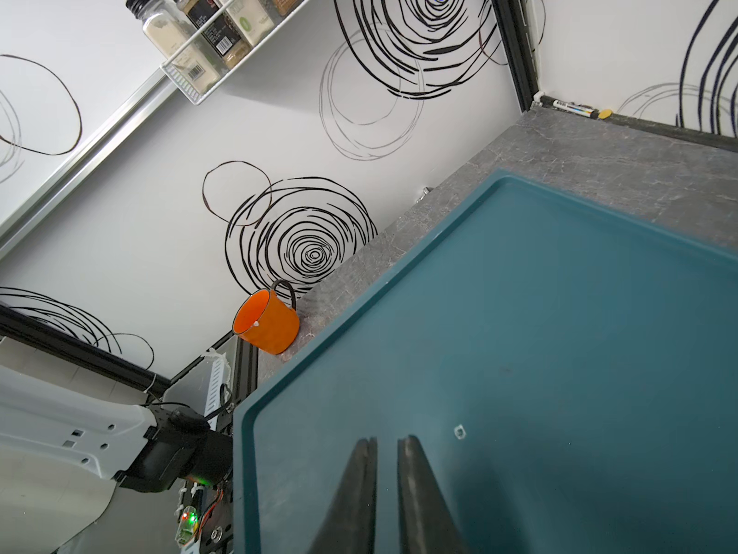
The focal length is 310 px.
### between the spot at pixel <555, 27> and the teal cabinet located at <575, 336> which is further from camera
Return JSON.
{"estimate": "spot at pixel <555, 27>"}

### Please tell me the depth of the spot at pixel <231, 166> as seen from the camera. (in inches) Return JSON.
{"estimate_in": 22.3}

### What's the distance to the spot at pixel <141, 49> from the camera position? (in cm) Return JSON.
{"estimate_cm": 45.5}

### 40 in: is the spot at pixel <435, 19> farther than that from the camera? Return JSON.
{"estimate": false}

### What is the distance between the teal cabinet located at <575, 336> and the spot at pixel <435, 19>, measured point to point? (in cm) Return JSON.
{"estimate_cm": 59.6}

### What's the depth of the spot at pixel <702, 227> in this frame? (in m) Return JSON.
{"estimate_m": 0.294}

